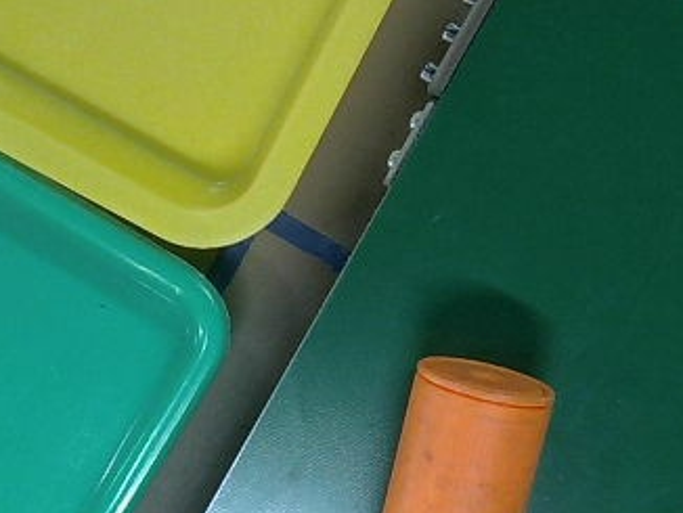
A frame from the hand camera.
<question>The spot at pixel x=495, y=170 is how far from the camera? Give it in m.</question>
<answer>0.323 m</answer>
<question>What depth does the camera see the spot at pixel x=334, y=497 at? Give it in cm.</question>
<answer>33.6 cm</answer>
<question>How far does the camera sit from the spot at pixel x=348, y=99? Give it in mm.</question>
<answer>395 mm</answer>
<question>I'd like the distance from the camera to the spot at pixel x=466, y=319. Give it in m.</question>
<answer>0.327 m</answer>
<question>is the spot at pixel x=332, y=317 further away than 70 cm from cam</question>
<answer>no</answer>
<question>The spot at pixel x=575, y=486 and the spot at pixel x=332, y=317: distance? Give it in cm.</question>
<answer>10.2 cm</answer>
